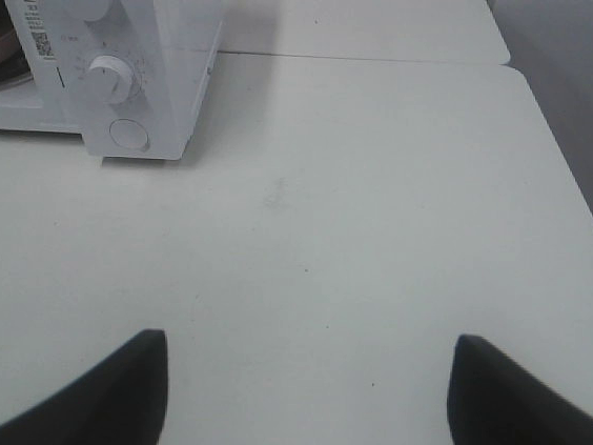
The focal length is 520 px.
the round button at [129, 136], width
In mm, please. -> 34 millimetres
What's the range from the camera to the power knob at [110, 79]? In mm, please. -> 433 millimetres
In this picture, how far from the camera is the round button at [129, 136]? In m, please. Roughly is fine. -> 0.49 metres
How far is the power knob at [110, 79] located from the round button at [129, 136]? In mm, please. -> 70 millimetres
